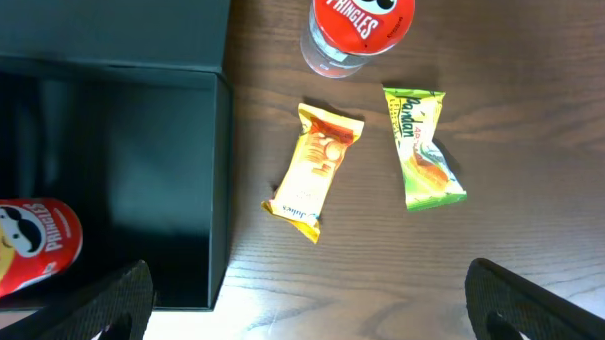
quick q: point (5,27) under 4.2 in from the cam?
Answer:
No.
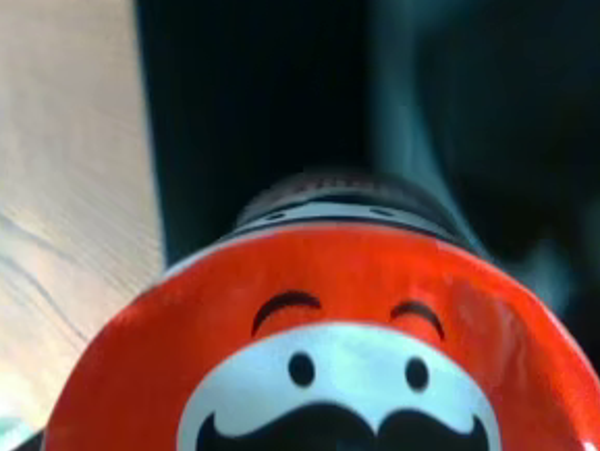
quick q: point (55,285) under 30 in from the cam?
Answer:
Yes.
